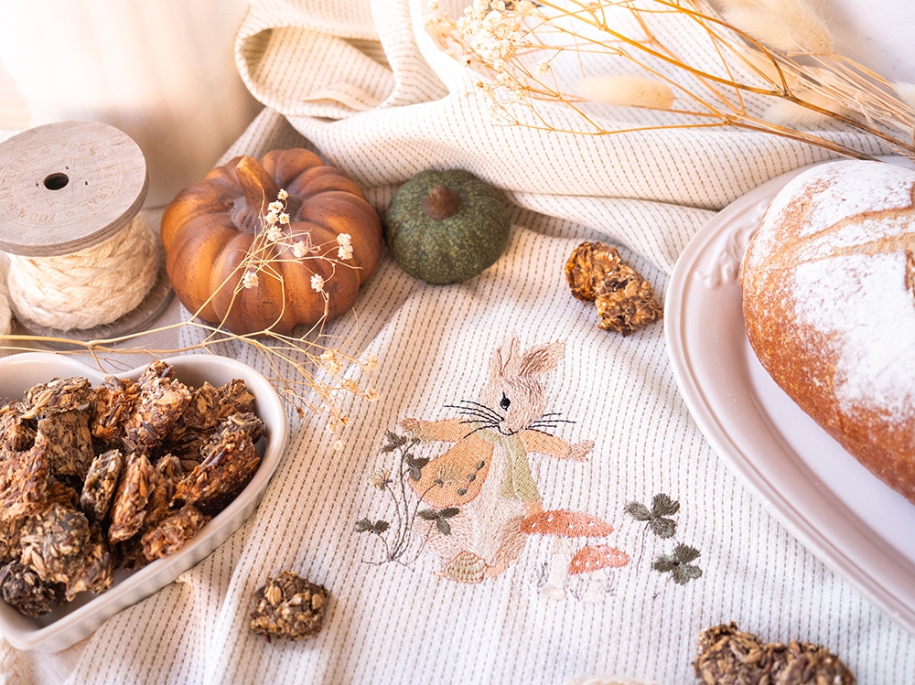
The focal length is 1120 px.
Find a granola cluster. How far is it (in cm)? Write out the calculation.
Location: (611, 288)
Endpoints: (573, 251), (650, 323)
Apparent size = sqrt((650 - 573)^2 + (323 - 251)^2) = 105 px
Actual size ≈ 4.2 cm
Depth = focal length * actual size / apparent size = 1120 * 4.2 / 105 = 44.8 cm
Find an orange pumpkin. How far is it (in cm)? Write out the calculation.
Location: (237, 228)
Endpoints: (167, 257), (380, 228)
Apparent size = sqrt((380 - 167)^2 + (257 - 228)^2) = 215 px
Actual size ≈ 8.4 cm
Depth = focal length * actual size / apparent size = 1120 * 8.4 / 215 = 43.8 cm
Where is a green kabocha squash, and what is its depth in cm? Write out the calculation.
Location: (446, 226)
Endpoints: (384, 229), (509, 222)
Apparent size = sqrt((509 - 384)^2 + (229 - 222)^2) = 125 px
Actual size ≈ 5.0 cm
Depth = focal length * actual size / apparent size = 1120 * 5.0 / 125 = 44.8 cm
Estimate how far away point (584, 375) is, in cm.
42.5
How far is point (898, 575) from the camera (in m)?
0.36
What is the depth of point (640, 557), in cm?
38.3
